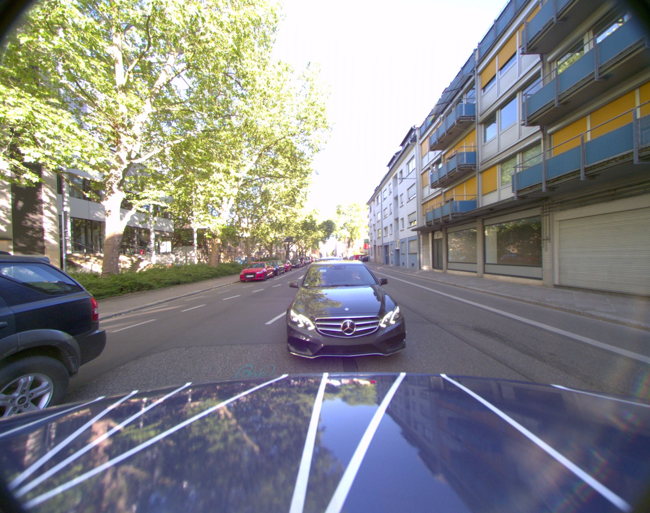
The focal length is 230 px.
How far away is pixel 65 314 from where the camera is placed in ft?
8.11

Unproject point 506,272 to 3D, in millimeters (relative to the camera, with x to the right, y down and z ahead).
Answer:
(8941, 648, 11294)

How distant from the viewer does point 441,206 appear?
17511 millimetres

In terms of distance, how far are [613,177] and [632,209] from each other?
4.33 feet

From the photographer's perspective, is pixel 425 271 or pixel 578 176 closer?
pixel 578 176

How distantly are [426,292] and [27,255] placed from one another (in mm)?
21360

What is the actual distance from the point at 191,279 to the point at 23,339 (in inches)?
544

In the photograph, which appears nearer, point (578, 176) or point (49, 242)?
point (578, 176)

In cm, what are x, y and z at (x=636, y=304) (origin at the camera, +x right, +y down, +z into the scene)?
(881, 129, 649)

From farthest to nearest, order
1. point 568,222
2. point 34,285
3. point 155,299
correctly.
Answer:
1. point 155,299
2. point 568,222
3. point 34,285

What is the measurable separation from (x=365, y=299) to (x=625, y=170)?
293 inches

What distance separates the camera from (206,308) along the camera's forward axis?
26.9 ft

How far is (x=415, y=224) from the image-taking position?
23307mm

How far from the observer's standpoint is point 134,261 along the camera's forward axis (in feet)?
63.6

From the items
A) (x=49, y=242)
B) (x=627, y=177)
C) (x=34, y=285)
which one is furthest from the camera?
(x=49, y=242)

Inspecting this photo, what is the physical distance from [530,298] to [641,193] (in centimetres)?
393

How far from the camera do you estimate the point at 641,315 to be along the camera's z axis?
18.0ft

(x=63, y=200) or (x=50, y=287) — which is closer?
(x=50, y=287)

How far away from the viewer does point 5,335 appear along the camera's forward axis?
199 centimetres

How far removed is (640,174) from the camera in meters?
5.99

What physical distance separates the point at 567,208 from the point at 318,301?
10.3 m

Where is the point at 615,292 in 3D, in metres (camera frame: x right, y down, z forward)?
(8.86, 1.02, 6.99)

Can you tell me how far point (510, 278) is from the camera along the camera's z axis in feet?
36.2
